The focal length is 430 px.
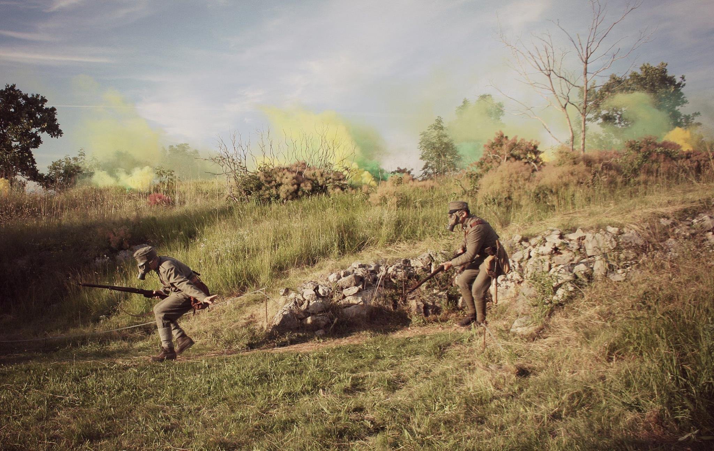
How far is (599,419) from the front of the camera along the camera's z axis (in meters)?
3.71

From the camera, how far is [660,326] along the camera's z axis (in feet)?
14.2

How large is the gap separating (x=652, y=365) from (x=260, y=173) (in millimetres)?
13464

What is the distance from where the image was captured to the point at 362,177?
1672 cm

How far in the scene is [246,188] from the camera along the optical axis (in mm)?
15398

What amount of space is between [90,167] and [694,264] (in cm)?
2528

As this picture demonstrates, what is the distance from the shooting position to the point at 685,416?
3.51 meters

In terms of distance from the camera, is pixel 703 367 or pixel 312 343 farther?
pixel 312 343

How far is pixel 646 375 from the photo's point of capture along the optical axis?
4.00 metres

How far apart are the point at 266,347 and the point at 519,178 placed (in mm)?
7878

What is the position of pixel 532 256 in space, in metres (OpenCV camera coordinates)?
(3.26, 0.58, 7.91)

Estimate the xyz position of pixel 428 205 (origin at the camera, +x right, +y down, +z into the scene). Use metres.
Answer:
(2.03, -0.56, 12.00)

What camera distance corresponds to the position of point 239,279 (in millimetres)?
9586

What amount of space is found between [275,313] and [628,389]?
5.74 meters

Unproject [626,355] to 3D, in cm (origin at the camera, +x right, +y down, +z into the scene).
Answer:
(281, 136, 445)

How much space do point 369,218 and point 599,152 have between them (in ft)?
22.5

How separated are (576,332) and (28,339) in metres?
9.31

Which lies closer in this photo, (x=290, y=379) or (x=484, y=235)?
(x=290, y=379)

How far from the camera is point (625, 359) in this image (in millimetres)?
4367

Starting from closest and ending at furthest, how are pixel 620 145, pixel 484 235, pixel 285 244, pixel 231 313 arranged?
pixel 484 235 → pixel 231 313 → pixel 285 244 → pixel 620 145

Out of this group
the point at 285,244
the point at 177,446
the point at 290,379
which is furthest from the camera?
the point at 285,244

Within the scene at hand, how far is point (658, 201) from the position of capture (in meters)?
8.74

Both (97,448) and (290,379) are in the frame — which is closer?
(97,448)
